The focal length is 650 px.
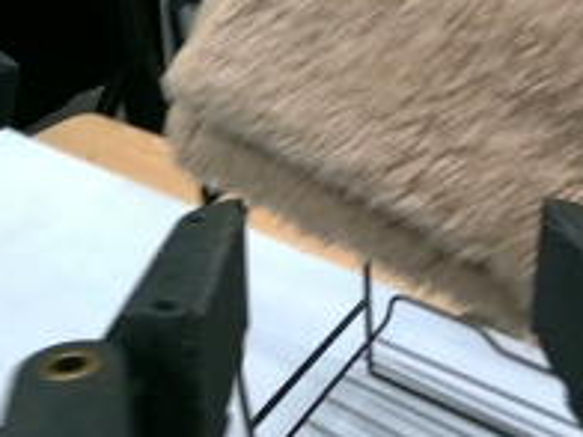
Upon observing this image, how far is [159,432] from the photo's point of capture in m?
0.076

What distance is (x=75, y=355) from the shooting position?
2.84 inches

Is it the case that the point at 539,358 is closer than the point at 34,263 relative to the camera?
Yes

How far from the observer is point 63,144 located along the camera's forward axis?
0.717m

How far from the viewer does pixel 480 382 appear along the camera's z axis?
39.0 cm

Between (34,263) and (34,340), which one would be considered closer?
(34,340)

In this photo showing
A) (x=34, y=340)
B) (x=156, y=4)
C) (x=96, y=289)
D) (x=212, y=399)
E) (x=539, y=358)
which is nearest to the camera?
(x=212, y=399)

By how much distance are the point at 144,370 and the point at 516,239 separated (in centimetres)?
8.6

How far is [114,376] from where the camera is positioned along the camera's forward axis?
6.8 cm

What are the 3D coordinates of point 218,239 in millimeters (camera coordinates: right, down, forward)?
(-10, 3, 93)

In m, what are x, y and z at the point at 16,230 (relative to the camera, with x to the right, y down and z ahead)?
(-0.232, 0.010, 0.563)

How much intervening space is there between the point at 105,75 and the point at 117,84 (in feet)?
0.317

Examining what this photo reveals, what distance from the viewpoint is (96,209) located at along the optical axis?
57.9cm

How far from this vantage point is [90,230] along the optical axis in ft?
1.819

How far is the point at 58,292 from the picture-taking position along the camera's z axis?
19.37 inches

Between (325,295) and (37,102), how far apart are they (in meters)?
1.533

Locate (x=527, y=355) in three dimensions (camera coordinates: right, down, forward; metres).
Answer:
(0.151, 0.087, 0.404)

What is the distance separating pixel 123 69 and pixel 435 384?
1.460 metres

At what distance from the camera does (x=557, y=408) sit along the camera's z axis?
0.369m

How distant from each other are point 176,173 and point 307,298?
247mm

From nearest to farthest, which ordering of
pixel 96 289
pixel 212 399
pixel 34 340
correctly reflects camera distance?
pixel 212 399 → pixel 34 340 → pixel 96 289

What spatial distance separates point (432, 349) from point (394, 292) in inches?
2.34

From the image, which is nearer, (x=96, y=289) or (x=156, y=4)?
(x=96, y=289)
